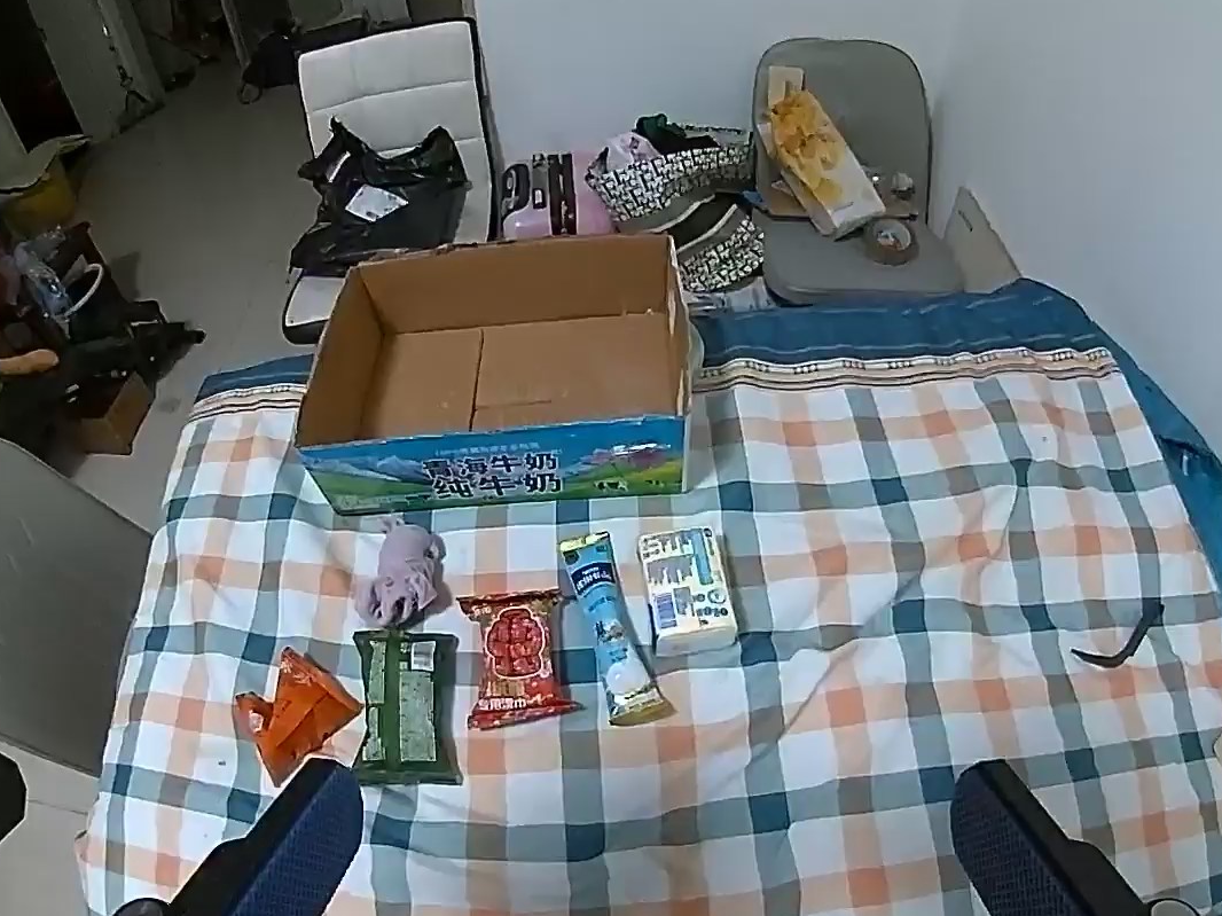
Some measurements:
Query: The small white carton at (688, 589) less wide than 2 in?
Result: no
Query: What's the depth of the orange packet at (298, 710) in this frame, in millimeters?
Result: It's 483 mm away.
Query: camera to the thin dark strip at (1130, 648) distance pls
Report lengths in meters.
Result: Close to 0.55 m.
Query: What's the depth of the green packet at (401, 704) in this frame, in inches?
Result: It's roughly 20 in from the lens.
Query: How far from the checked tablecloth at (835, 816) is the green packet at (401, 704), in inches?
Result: About 13 in.
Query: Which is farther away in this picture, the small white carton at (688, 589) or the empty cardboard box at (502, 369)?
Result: It's the empty cardboard box.
